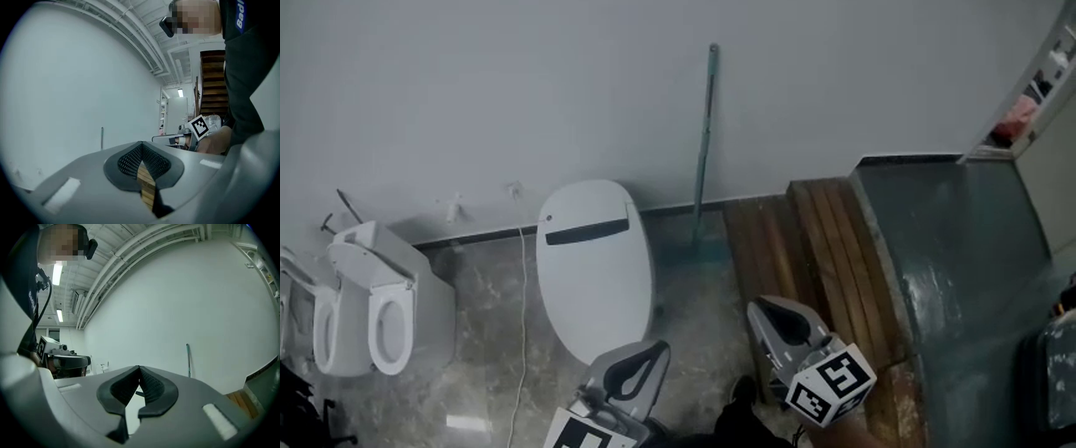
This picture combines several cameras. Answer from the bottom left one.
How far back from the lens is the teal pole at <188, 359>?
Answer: Approximately 57.1 cm.
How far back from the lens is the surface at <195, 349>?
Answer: Approximately 56.4 cm.
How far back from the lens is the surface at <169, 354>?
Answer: Approximately 72.4 cm.
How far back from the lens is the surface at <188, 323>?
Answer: Approximately 61.1 cm.
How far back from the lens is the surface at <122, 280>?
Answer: Approximately 124.2 cm.
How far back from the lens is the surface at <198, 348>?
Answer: Approximately 54.3 cm.
